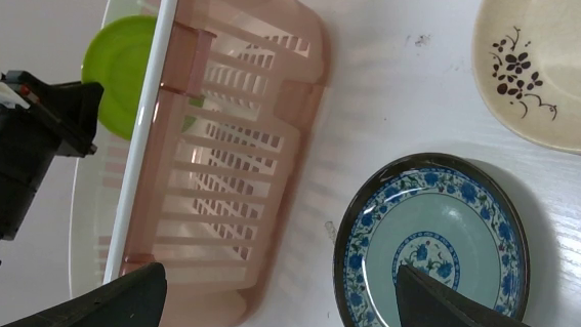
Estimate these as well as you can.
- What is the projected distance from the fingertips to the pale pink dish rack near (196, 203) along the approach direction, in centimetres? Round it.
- 15 cm.
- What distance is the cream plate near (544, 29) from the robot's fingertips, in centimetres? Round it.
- 21 cm.
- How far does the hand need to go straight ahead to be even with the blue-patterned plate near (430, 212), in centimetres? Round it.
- 10 cm.
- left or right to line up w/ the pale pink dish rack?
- Left.
